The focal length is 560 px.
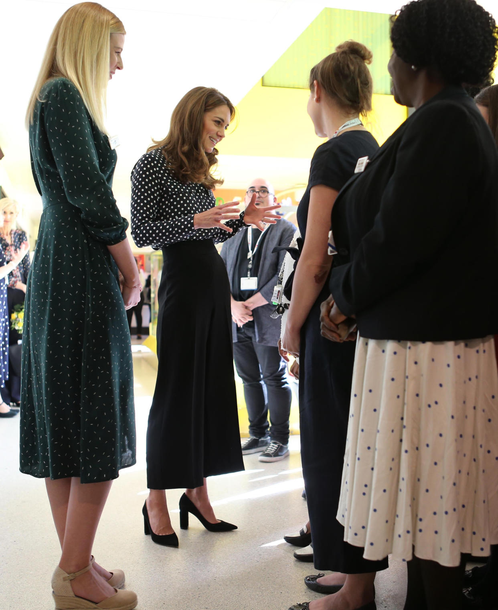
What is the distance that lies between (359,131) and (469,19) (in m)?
0.51

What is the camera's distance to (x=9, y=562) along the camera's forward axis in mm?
2131

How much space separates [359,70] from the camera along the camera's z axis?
1696 millimetres

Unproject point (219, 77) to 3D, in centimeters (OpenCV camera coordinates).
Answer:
(-29, -219, 541)

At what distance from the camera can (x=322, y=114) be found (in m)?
1.76

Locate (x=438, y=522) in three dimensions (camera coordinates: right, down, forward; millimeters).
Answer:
(375, 431, 1115)

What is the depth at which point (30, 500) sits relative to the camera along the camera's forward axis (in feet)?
9.42

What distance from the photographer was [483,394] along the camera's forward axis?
1147mm

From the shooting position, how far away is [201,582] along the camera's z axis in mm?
1953

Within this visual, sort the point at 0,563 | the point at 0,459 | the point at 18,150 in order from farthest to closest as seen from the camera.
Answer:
the point at 18,150
the point at 0,459
the point at 0,563

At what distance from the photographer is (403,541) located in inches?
44.1

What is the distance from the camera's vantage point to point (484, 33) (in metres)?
1.19

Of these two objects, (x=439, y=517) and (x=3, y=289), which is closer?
(x=439, y=517)

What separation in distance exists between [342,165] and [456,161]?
52 cm

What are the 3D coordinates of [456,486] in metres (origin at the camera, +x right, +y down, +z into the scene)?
(0.41, 0.36, 1.11)

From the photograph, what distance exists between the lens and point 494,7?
14.2 ft

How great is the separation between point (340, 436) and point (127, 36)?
3.81m

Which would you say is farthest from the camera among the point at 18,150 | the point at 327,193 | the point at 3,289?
the point at 18,150

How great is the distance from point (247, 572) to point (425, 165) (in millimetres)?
1590

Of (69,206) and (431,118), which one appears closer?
(431,118)

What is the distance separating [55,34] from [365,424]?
4.79 ft

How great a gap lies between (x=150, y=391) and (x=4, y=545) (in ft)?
13.9

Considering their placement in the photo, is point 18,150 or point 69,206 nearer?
point 69,206
